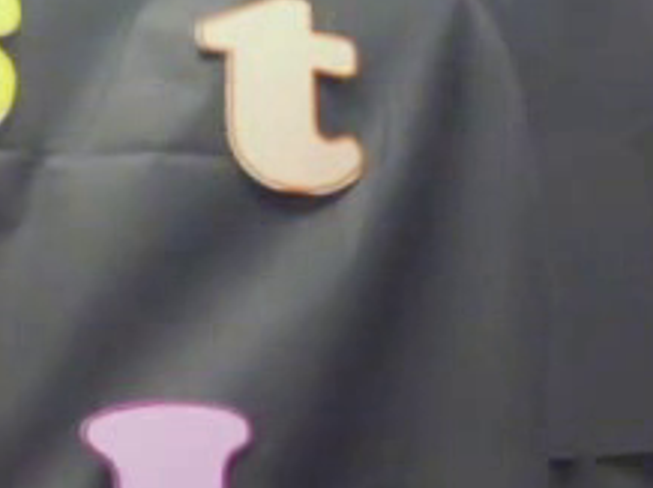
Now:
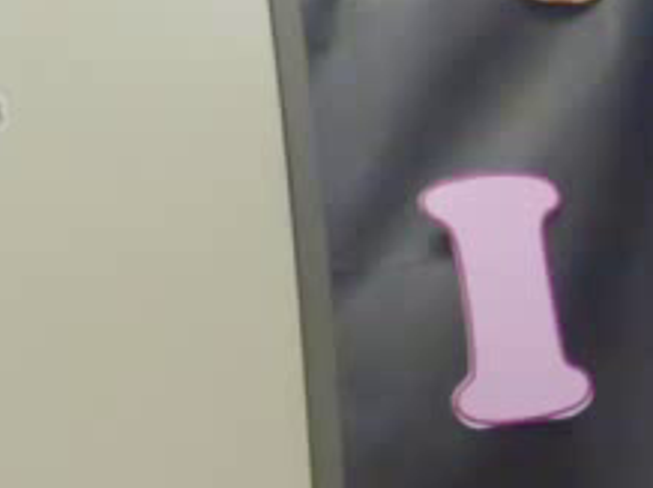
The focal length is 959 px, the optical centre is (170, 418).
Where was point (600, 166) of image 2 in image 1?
[310, 393]
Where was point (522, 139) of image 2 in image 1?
[221, 357]
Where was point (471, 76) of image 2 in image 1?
[176, 276]
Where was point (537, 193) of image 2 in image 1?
[224, 428]
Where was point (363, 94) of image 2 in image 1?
[44, 289]
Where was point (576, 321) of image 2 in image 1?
out of view
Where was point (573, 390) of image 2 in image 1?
out of view
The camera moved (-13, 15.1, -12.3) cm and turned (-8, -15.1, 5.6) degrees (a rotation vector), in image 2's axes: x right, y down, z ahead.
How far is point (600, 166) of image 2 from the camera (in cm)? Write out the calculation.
Match in image 1: (310, 393)
Lens distortion: too large to triangulate
Estimated depth ≈ 100.8 cm
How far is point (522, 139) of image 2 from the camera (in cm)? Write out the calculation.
Match in image 1: (221, 357)
Lens distortion: too large to triangulate
Estimated depth ≈ 101.7 cm
